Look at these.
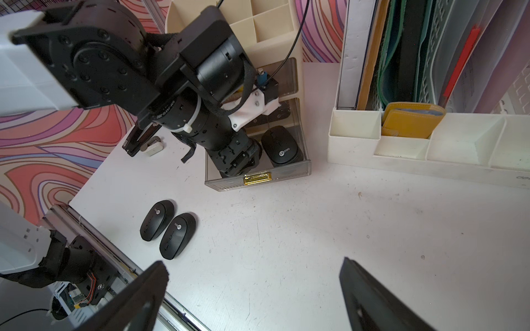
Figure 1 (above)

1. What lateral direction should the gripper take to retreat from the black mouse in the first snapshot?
Right.
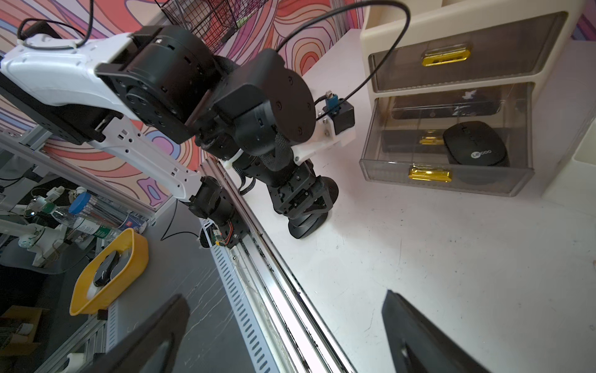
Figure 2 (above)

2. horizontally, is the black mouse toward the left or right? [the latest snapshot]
Right.
